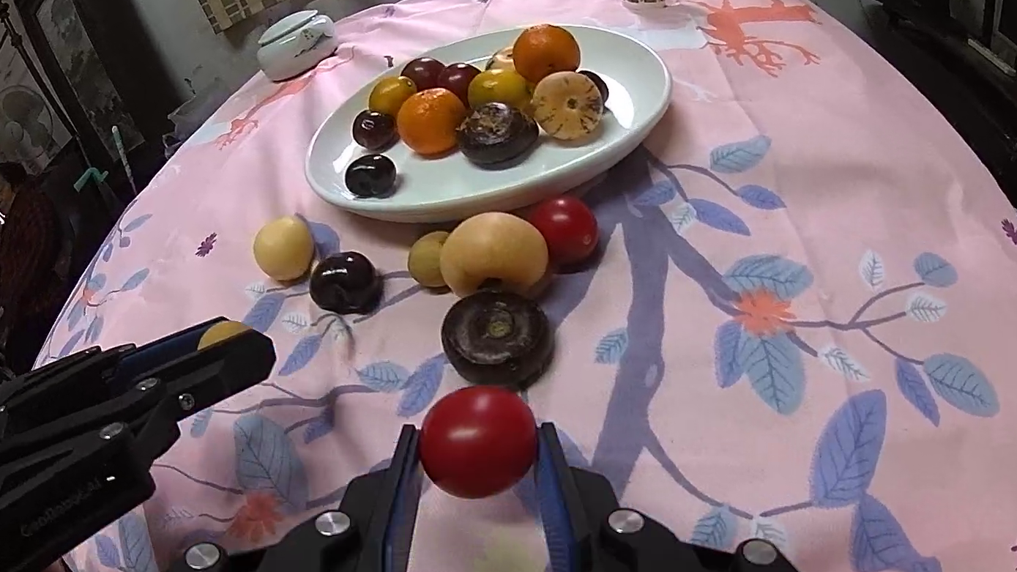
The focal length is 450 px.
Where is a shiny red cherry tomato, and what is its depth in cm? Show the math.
Pixel: (477, 445)
Endpoints: (419, 442), (536, 442)
Size in pixels = 536 − 419 = 117 px
True size ≈ 2.9 cm
Depth = focal length × true size ÷ size in pixels = 450 × 2.9 ÷ 117 = 11.2 cm
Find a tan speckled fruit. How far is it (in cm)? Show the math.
Pixel: (501, 247)
Endpoints: (440, 257), (547, 250)
Size in pixels = √((547 − 440)² + (257 − 250)²) = 107 px
True size ≈ 4.4 cm
Depth = focal length × true size ÷ size in pixels = 450 × 4.4 ÷ 107 = 18.5 cm
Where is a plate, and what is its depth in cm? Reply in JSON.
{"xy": [448, 184], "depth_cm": 26.0}
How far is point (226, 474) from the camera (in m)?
0.184
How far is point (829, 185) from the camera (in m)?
0.180
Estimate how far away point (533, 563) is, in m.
0.133
